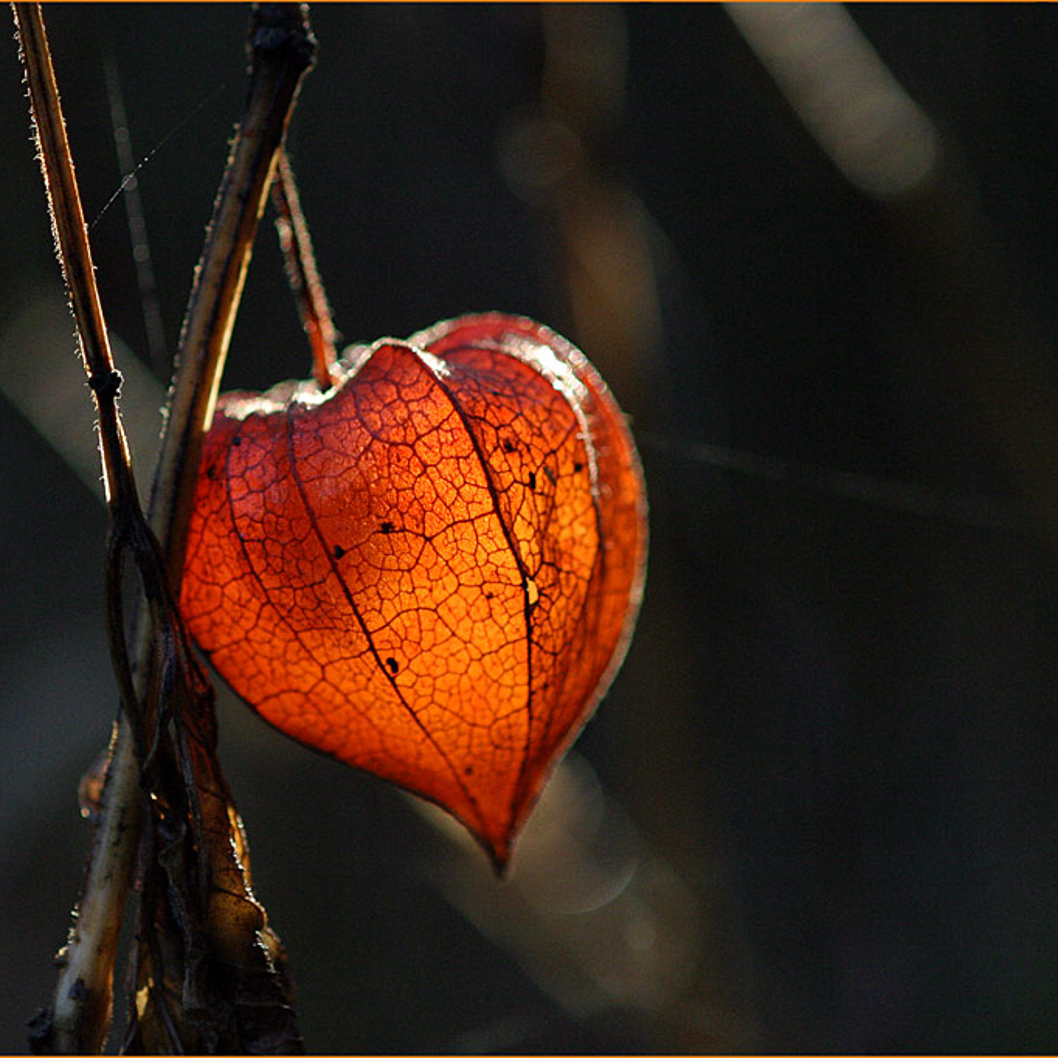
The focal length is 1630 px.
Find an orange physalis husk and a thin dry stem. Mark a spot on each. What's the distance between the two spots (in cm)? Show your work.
Orange physalis husk: pixel (424, 560), depth ≈ 14.4 cm
Thin dry stem: pixel (304, 276), depth ≈ 15.5 cm
Offset across the image ≈ 2.9 cm
Depth offset = 15.5 - 14.4 = 1.1 cm
Straight-line distance = sqrt(offset across the image^2 + depth offset^2) = sqrt(2.9^2 + 1.1^2) = 3.1 cm
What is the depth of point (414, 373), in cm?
15.1
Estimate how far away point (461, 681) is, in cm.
14.9
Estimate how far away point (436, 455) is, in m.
0.147
